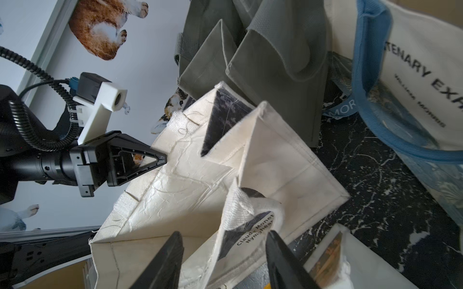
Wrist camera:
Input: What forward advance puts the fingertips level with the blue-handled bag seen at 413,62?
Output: 13.5 centimetres
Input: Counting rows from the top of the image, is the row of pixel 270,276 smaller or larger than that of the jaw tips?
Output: larger
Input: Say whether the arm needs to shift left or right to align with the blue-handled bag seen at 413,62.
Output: right
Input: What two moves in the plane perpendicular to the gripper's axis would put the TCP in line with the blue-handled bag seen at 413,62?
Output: right: 20.5 centimetres, up: 8.5 centimetres
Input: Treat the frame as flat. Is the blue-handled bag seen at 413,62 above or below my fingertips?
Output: above
